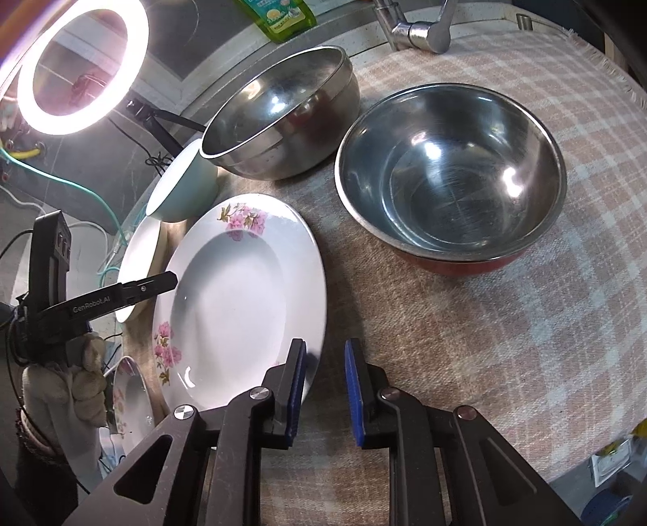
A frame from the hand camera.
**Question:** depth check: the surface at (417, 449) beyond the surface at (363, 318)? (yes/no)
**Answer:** no

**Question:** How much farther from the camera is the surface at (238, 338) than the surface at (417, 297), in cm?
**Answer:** 4.5 cm

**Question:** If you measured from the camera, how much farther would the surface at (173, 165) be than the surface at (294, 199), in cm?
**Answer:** 6.9 cm

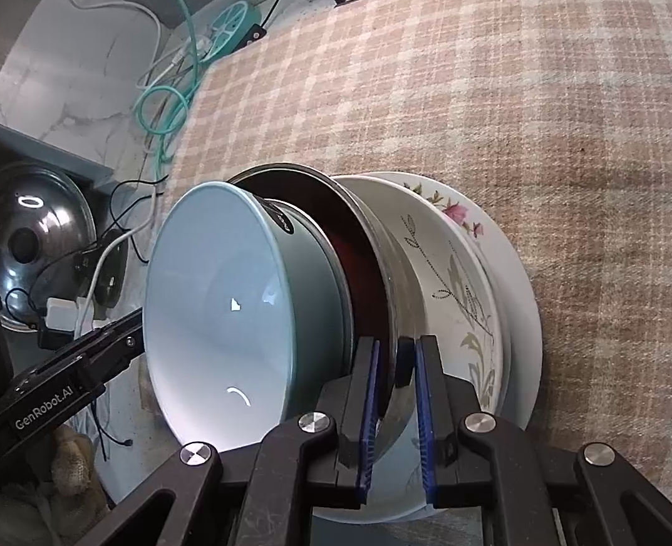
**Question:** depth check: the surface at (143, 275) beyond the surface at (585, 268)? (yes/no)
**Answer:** yes

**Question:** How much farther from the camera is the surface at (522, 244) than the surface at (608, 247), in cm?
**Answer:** 2.7 cm

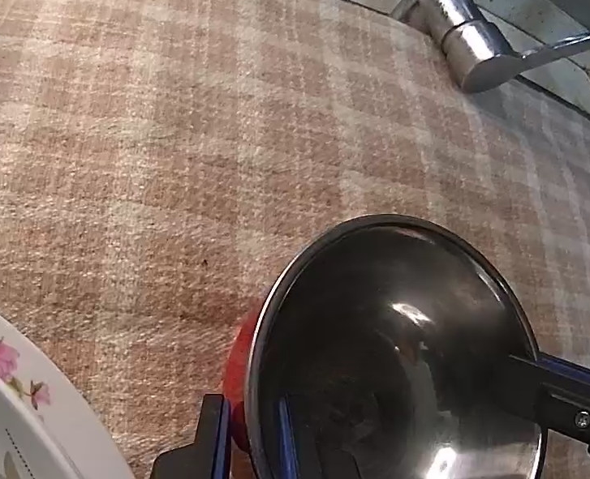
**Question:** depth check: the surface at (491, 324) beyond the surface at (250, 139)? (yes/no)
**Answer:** no

